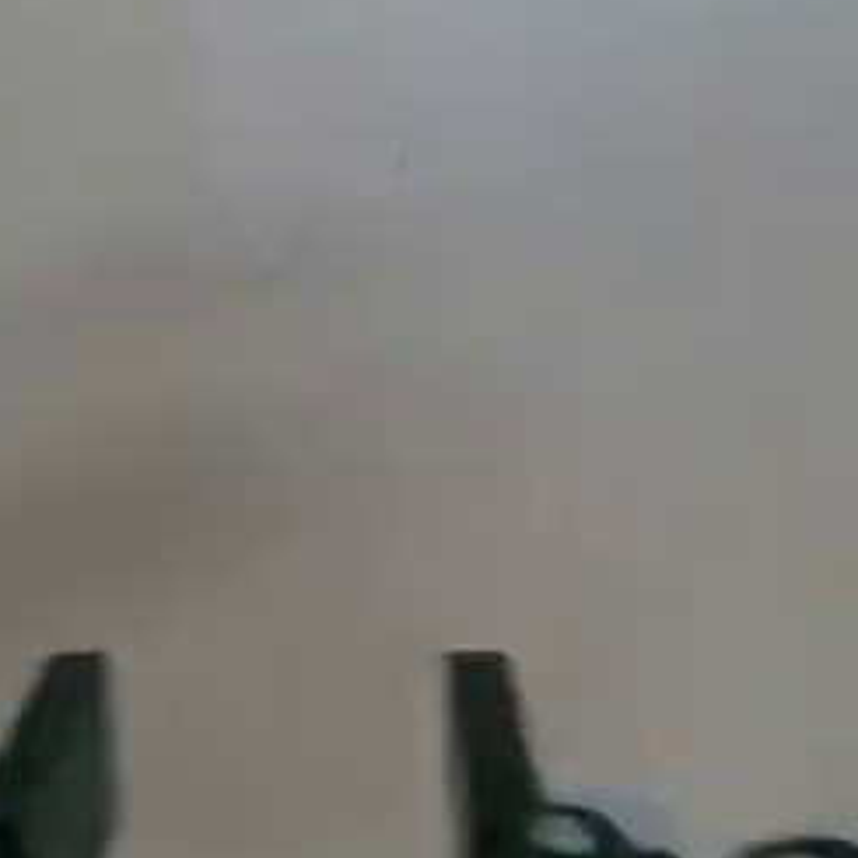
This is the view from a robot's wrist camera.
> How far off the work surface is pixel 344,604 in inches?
It's 0.0 inches up.
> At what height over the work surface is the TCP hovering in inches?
The drop is 16.8 inches.
